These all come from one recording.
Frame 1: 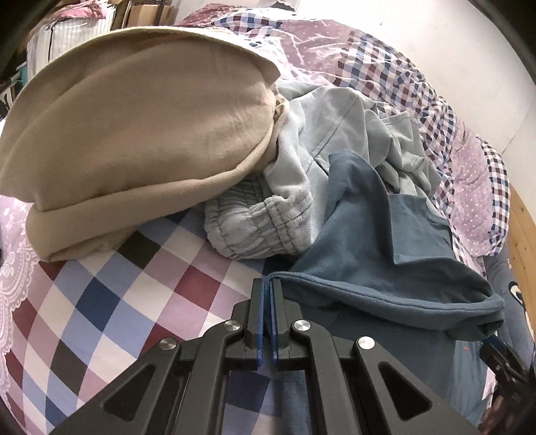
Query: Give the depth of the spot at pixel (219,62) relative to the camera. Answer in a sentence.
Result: It's 8.7 centimetres away.
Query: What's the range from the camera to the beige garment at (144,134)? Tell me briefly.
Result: Close to 7.5 centimetres.
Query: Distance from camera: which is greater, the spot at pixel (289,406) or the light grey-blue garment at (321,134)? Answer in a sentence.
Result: The light grey-blue garment at (321,134) is further away.
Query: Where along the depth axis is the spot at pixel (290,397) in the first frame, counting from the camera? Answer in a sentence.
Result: It's 9.2 centimetres away.
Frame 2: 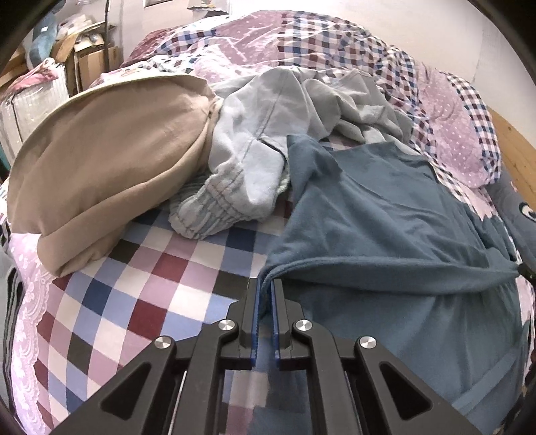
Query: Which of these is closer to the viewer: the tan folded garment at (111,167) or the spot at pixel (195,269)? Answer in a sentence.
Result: The closer one is the tan folded garment at (111,167).
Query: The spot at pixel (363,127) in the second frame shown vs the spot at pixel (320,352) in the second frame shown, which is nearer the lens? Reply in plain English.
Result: The spot at pixel (320,352) in the second frame shown, by the look of it.
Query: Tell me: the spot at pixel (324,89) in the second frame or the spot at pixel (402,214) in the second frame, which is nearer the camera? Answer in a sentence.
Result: It's the spot at pixel (402,214) in the second frame.
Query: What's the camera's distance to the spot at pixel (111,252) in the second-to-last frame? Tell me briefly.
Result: Maybe 10.8 centimetres.
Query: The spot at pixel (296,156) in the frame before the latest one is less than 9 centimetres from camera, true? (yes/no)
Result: no
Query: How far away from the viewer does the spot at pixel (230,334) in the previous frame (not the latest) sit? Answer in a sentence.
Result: It's about 7.5 centimetres away.
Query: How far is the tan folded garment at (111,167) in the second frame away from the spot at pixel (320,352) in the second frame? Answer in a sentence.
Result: That's roughly 15.7 centimetres.
